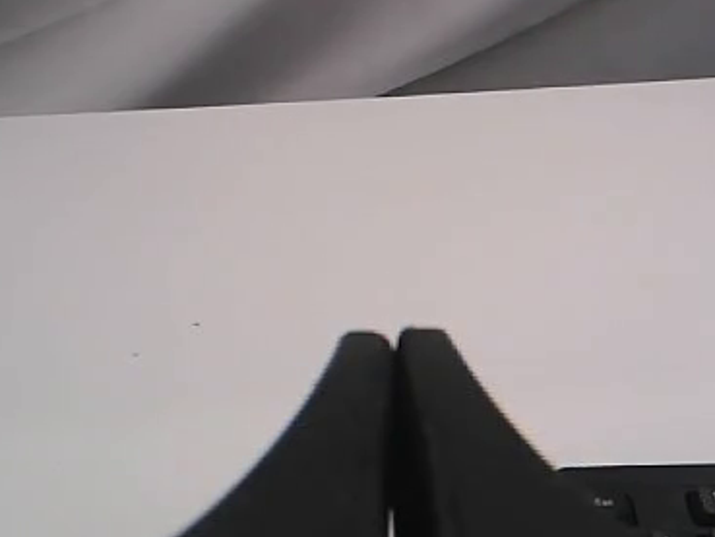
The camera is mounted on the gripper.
Range to pixel (409, 121)?
0.598 m
How far away from the viewer does pixel (90, 24) sit?
0.845 m
Between pixel (140, 340) and pixel (690, 10), what's closest to the camera?
pixel (140, 340)
